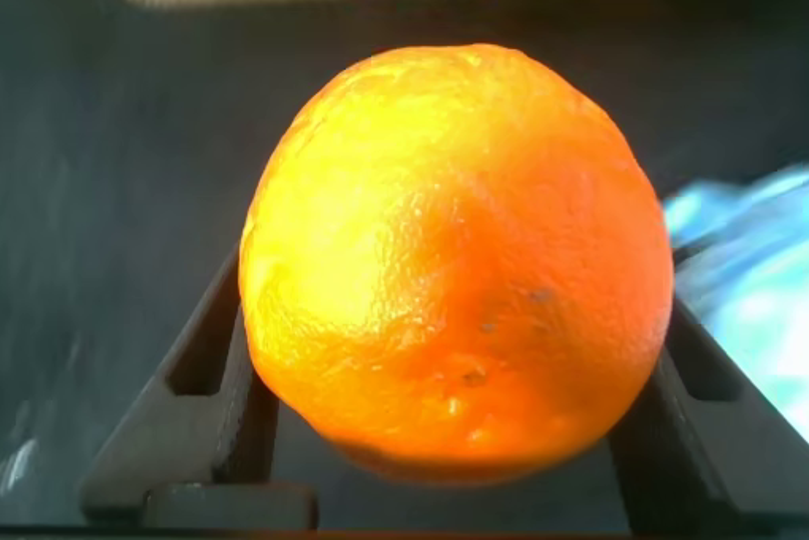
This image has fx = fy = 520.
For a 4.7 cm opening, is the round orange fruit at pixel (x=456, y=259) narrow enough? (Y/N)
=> N
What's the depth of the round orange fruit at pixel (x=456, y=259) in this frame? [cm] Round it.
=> Roughly 6 cm.
